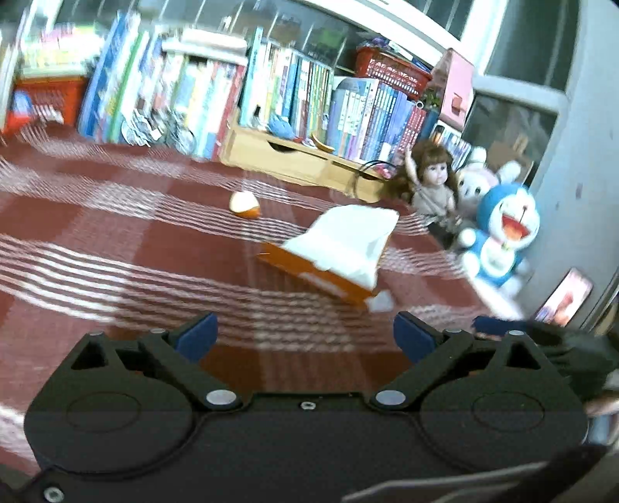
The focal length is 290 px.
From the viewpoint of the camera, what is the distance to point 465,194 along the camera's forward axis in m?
0.687

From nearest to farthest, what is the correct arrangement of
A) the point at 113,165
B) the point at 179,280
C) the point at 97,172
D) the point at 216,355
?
1. the point at 216,355
2. the point at 179,280
3. the point at 97,172
4. the point at 113,165

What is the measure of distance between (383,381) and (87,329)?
24.5 centimetres

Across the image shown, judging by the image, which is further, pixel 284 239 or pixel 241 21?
pixel 241 21

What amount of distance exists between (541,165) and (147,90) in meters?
1.006

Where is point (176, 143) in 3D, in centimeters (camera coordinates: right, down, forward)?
(-29.7, -22.7, 57.9)

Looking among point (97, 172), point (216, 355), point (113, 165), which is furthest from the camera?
point (113, 165)

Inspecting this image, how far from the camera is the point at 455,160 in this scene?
73.8 cm

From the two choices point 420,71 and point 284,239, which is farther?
point 420,71

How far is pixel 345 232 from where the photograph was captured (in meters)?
0.369

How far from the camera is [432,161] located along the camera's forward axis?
64.4 centimetres

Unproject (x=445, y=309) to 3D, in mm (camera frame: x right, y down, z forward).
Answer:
(202, 97, 383)

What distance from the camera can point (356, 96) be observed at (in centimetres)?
64.5

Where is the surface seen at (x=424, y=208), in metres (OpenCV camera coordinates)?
(0.301, -0.090, 0.696)

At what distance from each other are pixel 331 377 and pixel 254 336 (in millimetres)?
71

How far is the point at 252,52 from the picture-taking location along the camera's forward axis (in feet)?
1.816

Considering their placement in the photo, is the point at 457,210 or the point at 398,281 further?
the point at 457,210

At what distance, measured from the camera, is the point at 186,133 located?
0.588 metres

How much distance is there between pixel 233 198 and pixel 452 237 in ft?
1.682

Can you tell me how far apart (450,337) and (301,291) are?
0.223 meters

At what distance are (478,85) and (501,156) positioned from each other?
12.97 inches

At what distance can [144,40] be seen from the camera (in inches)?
17.29

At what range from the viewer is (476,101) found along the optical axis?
32.48 inches
